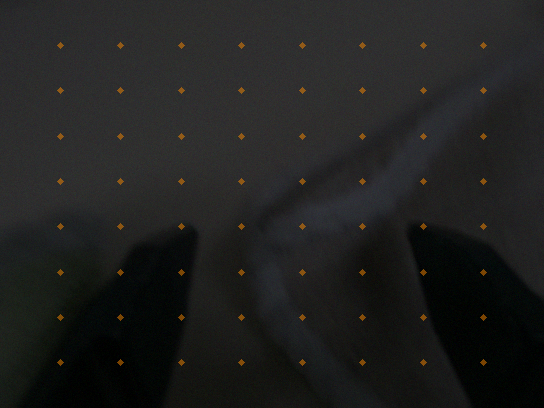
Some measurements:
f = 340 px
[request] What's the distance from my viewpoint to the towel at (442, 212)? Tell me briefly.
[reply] The towel at (442, 212) sits about 116 mm away.
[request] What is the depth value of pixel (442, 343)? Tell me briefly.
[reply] Estimated at 81 mm.
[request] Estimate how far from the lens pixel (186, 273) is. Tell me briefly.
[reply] It's about 89 mm away.
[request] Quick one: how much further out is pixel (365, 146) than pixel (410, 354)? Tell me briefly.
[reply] 41 mm farther.
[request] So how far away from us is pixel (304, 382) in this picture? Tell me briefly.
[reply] Somewhere near 93 mm.
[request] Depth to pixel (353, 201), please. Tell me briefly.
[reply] That's 121 mm.
